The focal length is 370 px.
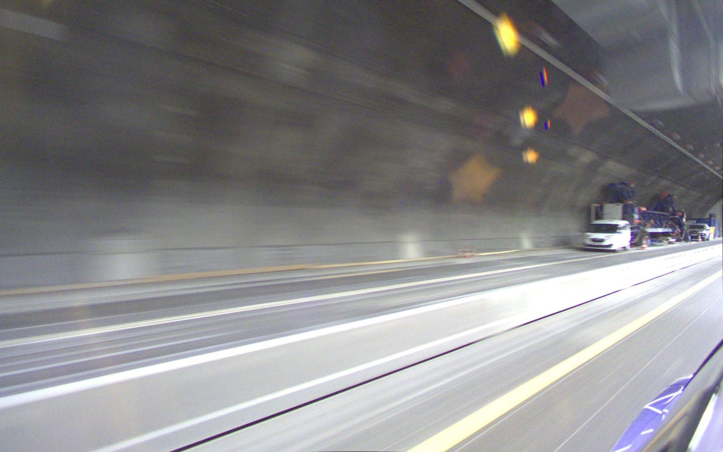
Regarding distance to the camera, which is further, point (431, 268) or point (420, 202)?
point (420, 202)

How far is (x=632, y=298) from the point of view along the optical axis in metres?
7.57

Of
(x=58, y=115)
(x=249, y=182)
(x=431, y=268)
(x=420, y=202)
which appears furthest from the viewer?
(x=420, y=202)

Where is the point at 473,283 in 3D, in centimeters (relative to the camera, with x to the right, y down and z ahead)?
(295, 148, 941)

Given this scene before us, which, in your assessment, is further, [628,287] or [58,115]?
[628,287]

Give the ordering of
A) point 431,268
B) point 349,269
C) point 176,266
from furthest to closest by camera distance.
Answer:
point 431,268
point 349,269
point 176,266

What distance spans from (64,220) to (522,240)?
2029 cm

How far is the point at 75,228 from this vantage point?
8171mm

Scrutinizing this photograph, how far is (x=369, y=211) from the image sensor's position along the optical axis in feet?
45.1

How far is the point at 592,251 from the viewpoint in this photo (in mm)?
20800

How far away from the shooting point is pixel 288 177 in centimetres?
1136

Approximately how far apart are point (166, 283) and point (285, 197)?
414cm

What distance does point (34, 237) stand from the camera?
7.71m

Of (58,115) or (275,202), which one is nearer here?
(58,115)

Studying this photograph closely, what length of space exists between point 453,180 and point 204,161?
10.5 meters

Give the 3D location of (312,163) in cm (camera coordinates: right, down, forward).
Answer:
(-139, -174, 1171)

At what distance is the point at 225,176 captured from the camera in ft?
33.3

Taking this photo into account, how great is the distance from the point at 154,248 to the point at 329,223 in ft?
17.5

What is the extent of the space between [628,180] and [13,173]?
33.6m

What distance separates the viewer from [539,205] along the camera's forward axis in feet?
73.5

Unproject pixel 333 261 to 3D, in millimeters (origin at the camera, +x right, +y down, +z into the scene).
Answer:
(-782, 1298, 12518)

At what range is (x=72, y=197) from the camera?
26.6 ft

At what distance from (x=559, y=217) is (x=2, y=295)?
26.5 m
